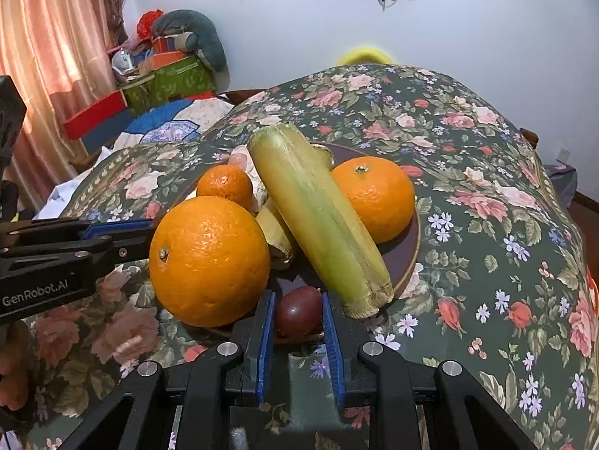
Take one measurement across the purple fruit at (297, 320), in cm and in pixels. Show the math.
Physical size ≈ 2.6 cm
Edge pixels: (297, 341), (299, 286)
Size in the image = sqrt((299 - 297)^2 + (341 - 286)^2) = 55 px
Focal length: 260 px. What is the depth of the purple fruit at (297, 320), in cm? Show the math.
Depth = focal length * physical size / size in the image = 260 * 2.6 / 55 = 12.3 cm
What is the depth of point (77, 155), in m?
0.782
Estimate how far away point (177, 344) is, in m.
0.136
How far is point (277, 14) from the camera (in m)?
1.045
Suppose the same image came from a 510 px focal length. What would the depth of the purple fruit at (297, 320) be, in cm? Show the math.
Depth = focal length * physical size / size in the image = 510 * 2.6 / 55 = 24.1 cm
